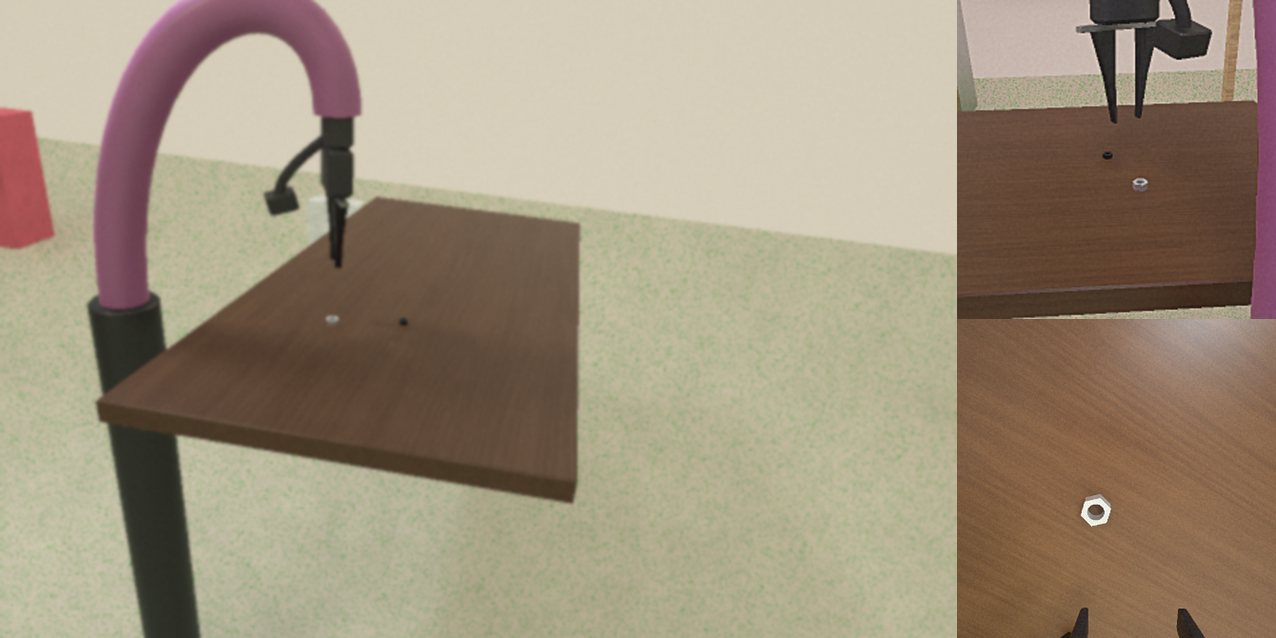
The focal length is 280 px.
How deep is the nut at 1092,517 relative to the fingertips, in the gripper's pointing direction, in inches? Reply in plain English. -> Along the gripper's pointing direction, the nut at 1092,517 lies ahead of the fingertips by 3.2 inches.
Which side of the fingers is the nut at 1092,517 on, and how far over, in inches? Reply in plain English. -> The lateral offset of the nut at 1092,517 from the gripper fingertips is 0.7 inches left.
